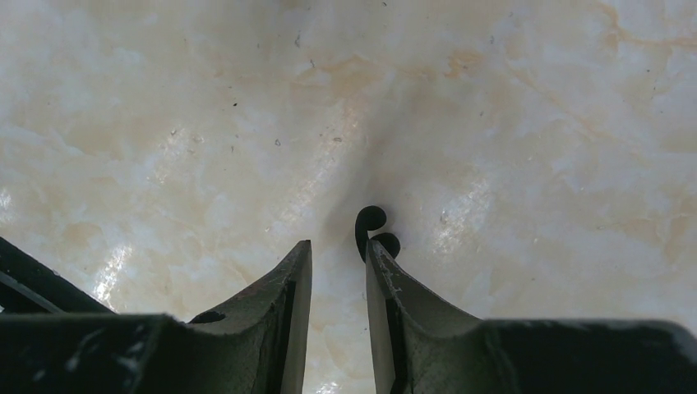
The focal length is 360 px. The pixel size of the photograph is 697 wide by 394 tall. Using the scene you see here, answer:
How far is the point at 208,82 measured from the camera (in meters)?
0.166

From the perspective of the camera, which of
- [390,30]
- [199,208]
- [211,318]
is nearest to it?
[211,318]

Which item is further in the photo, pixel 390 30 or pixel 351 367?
pixel 351 367

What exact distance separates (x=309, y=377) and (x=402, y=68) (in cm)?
16.6

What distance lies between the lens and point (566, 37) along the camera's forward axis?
146 mm

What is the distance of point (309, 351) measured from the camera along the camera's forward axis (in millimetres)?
189

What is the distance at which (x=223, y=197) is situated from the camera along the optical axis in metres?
0.177

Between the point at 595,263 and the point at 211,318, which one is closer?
the point at 211,318

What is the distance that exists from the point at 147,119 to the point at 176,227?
0.056 metres

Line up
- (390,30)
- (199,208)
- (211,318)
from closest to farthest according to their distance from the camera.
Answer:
(211,318) → (390,30) → (199,208)

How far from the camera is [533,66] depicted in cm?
15.0

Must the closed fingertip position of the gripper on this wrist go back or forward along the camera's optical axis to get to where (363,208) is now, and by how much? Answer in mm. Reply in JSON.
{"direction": "forward", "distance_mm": 21}

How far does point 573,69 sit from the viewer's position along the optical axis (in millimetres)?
148

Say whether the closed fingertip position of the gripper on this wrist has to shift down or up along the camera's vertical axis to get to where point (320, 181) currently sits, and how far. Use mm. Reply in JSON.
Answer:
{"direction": "up", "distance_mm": 29}

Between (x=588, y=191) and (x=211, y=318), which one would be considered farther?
(x=588, y=191)

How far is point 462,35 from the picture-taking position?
0.150 meters

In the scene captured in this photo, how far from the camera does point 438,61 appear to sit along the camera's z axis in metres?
0.153

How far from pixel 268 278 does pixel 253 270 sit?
8.7 centimetres

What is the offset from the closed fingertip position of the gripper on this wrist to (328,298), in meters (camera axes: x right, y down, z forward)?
(-0.006, 0.030, 0.033)

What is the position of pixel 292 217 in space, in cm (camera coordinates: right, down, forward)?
(-2.8, 0.9, 17.5)

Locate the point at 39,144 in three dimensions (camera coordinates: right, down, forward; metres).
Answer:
(-0.161, -0.028, 0.183)

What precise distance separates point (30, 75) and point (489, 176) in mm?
229

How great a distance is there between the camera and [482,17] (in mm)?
148

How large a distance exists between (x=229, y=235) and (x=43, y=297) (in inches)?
5.16

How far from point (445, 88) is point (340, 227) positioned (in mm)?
80

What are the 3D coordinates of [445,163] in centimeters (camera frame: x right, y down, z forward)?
(4.4, -1.6, 16.2)

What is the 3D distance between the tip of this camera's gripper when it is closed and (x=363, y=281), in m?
0.037
